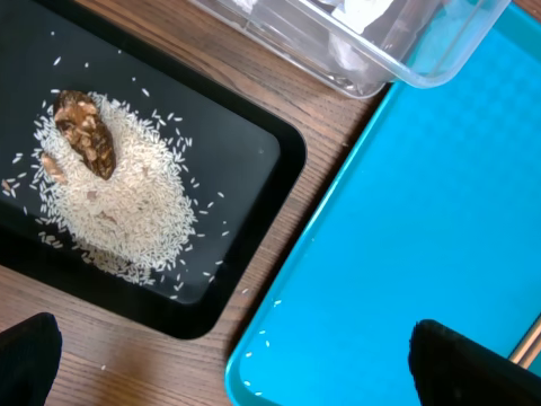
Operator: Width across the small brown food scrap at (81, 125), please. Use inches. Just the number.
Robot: 1.1
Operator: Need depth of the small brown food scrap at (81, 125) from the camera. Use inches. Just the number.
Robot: 10.2
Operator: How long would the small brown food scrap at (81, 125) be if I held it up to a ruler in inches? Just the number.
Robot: 2.7
